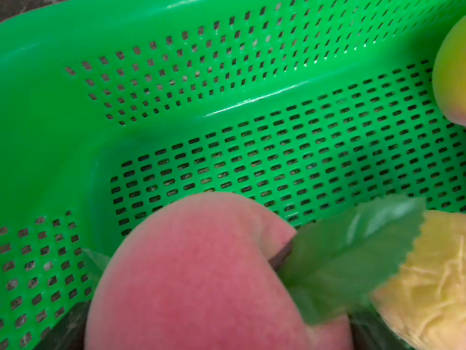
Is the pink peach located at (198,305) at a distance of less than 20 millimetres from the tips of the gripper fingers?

No

